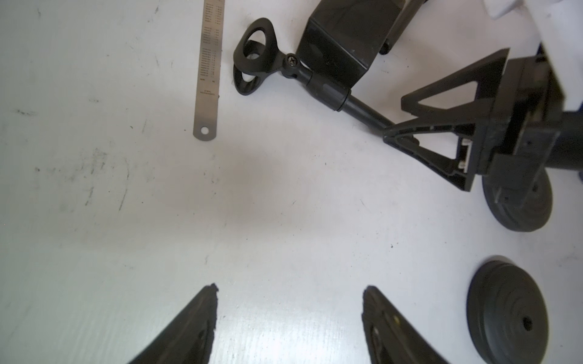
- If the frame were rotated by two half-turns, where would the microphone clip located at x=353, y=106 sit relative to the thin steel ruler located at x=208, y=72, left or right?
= right
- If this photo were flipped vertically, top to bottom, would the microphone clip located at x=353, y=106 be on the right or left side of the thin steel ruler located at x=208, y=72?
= right
